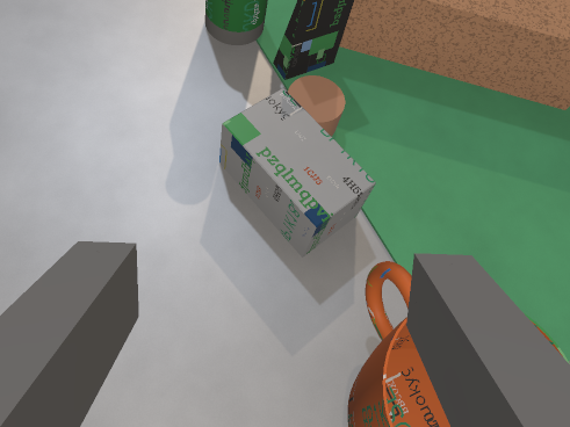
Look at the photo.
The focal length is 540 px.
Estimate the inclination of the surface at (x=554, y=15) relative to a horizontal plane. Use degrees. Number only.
0
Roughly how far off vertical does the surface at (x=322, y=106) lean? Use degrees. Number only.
90
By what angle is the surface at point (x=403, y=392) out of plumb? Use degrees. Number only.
90
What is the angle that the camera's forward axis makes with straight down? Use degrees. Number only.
28
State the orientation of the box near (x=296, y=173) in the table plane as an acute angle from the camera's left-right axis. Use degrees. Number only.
49
